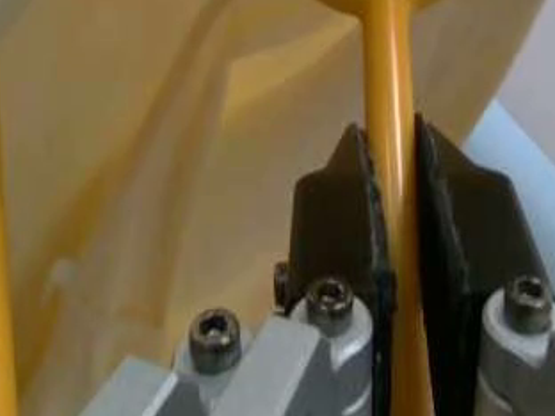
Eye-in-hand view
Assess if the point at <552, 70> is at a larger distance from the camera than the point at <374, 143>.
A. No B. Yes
B. Yes
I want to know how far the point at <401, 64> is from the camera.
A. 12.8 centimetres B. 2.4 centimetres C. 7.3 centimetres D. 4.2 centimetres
A. 12.8 centimetres
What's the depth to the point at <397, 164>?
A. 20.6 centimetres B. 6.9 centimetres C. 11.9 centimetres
C. 11.9 centimetres
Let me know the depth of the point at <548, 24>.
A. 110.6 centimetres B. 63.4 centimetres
B. 63.4 centimetres
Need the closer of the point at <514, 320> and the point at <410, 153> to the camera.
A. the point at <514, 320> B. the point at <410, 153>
A. the point at <514, 320>
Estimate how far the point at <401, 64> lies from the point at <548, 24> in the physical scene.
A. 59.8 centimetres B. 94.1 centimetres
A. 59.8 centimetres
